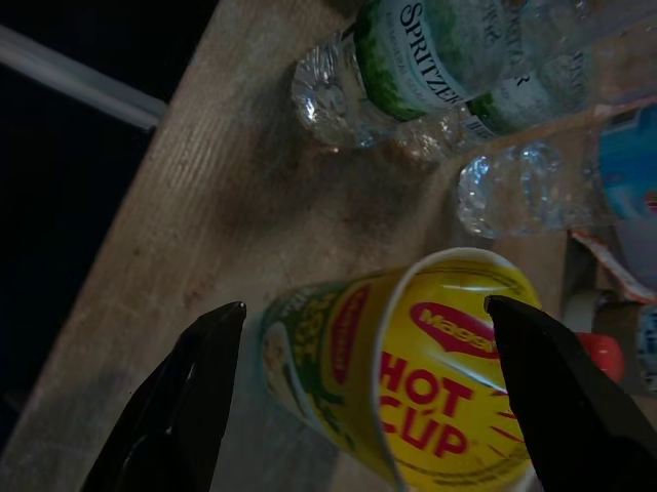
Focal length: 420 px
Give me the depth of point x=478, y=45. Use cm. Somewhere near 14.1 cm.
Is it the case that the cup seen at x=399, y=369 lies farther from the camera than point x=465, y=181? nope
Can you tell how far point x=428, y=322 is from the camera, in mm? It's about 163 mm away.
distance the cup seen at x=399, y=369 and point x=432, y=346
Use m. My estimate is 0.016 m.
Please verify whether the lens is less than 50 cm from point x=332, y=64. yep
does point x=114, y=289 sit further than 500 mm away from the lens nope
